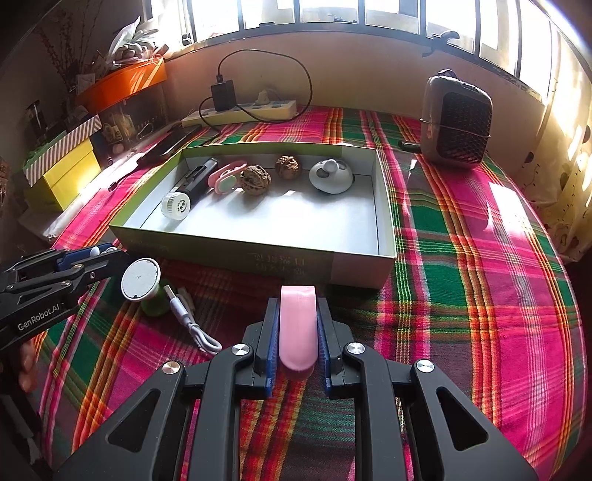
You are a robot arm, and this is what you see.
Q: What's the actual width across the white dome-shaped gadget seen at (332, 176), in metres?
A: 0.044 meters
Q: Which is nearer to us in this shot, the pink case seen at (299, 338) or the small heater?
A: The pink case
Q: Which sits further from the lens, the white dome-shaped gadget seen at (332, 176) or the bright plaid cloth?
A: The white dome-shaped gadget
